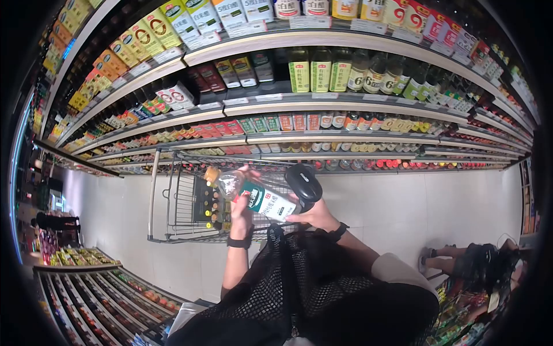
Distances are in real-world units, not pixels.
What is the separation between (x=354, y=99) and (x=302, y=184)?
41.0 centimetres

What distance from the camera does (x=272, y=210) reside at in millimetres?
407

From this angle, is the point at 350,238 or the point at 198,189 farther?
the point at 198,189

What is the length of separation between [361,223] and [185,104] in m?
1.53

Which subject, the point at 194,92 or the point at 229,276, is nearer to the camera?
the point at 229,276

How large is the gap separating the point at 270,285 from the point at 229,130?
29.64 inches

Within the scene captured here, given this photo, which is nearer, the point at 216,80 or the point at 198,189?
the point at 216,80

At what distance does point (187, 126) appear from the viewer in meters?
0.82

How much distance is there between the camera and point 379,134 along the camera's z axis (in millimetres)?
815

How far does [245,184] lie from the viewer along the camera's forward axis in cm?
36.9

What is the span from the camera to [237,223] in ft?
1.26

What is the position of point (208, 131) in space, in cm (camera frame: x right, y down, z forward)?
(-34.6, -19.8, 87.4)

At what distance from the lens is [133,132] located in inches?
32.71

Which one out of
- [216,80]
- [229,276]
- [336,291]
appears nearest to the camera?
[336,291]

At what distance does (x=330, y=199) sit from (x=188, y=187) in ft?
3.38

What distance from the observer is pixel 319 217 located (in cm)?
42.5

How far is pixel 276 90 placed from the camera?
0.62 meters

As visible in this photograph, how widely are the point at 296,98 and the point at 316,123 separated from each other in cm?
21.6

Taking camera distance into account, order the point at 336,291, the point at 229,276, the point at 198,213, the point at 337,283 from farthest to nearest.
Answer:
the point at 198,213 → the point at 229,276 → the point at 337,283 → the point at 336,291

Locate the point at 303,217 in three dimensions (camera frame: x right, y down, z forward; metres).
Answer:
(0.070, 0.117, 0.422)

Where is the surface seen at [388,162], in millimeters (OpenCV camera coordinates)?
(933, -60, 1241)

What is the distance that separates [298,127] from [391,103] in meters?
0.45

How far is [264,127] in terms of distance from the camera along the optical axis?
2.784ft
